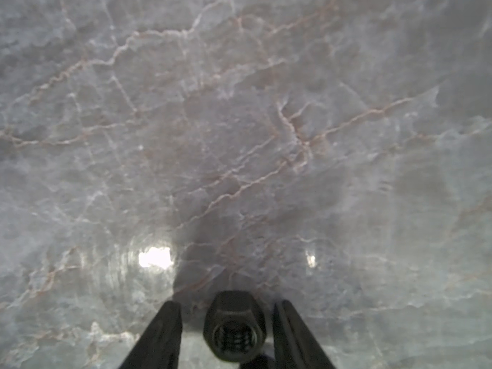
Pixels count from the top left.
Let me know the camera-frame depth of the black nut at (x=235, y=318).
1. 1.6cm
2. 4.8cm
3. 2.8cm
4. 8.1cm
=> 4
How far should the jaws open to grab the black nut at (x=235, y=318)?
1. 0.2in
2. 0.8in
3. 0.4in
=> 2
